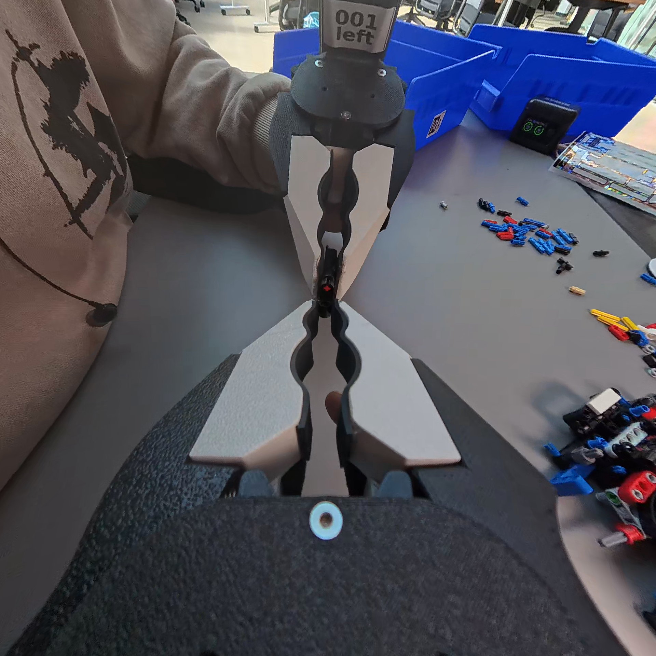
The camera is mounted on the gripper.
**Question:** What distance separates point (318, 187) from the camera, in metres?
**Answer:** 0.161m

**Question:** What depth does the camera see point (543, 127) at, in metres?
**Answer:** 0.445m

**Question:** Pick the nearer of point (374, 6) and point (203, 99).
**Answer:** point (374, 6)

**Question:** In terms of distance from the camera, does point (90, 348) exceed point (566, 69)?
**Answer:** no

